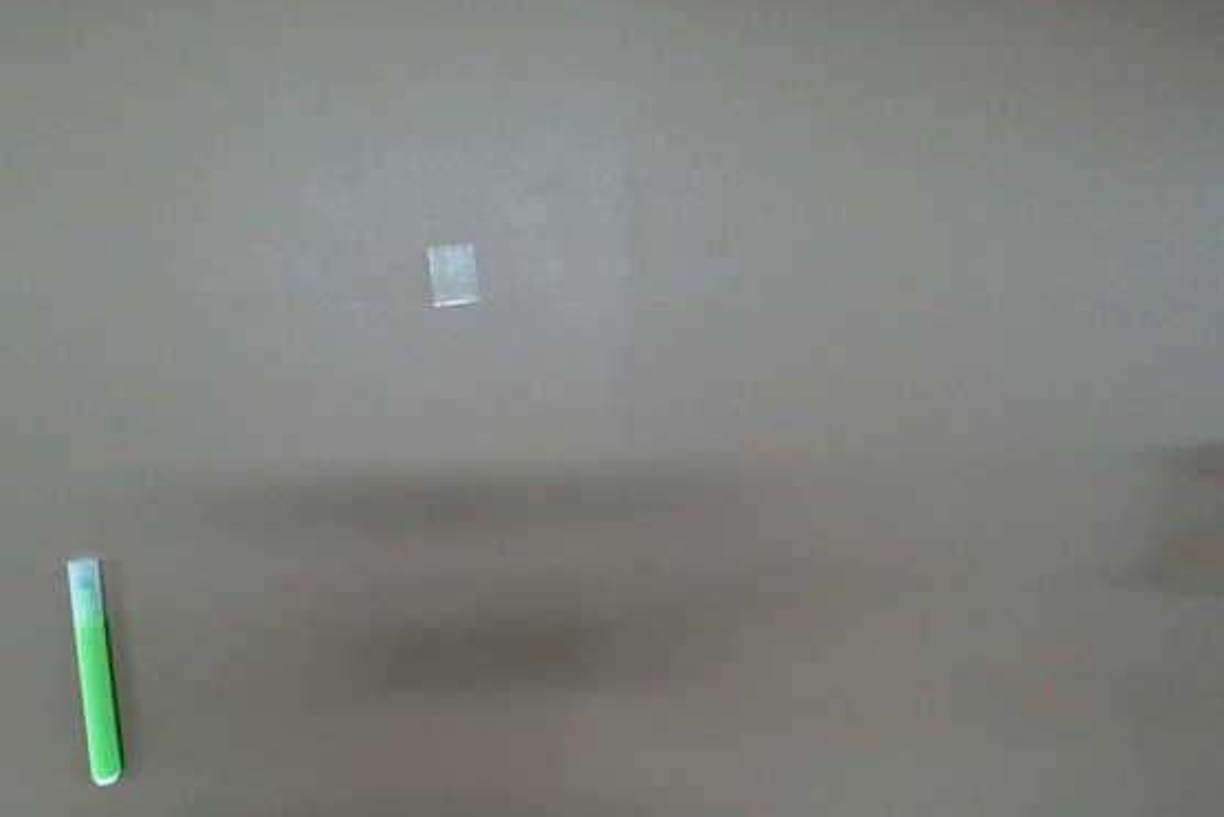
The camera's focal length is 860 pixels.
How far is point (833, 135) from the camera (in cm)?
43.8
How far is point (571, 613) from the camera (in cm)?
48.7
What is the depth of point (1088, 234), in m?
0.455
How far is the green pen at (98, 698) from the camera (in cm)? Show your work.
Physical size ≈ 13.0 cm
Opposite edges: (82, 561), (108, 782)
Size in pixels = √((108 - 82)² + (782 - 561)²) = 223 px
Distance = focal length × physical size / size in pixels = 860 × 13.0 / 223 = 50.1 cm
